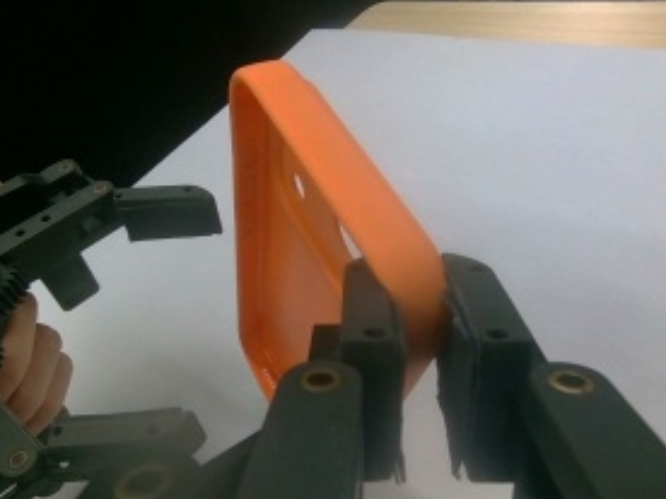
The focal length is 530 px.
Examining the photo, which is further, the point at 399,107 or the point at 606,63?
the point at 399,107

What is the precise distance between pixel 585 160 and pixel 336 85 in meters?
0.25

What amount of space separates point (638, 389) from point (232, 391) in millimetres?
204

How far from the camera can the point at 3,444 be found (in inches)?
6.00

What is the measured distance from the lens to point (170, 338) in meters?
0.34

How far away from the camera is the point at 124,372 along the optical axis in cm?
33.9

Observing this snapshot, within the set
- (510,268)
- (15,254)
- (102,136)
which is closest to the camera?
(15,254)

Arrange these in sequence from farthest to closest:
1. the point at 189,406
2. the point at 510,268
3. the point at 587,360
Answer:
1. the point at 189,406
2. the point at 510,268
3. the point at 587,360

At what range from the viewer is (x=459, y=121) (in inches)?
14.97

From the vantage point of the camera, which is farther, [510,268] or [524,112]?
[524,112]

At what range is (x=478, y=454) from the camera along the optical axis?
0.237 feet

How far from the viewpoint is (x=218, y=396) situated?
29.7cm

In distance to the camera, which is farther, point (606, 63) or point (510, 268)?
point (606, 63)

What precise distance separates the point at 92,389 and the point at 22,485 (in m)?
0.20

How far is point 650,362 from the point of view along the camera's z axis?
216 millimetres

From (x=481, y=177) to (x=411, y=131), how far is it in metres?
0.08

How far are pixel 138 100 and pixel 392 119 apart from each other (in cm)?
56.1

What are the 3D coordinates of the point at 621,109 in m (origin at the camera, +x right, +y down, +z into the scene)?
(0.184, -0.089, 0.324)

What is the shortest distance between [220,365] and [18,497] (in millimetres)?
162

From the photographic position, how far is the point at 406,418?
0.24 metres

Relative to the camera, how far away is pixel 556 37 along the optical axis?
445 millimetres

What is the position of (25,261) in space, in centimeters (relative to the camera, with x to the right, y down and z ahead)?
(-11.7, 0.5, 20.6)

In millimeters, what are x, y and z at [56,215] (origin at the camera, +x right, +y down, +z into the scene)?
(-108, -13, 212)
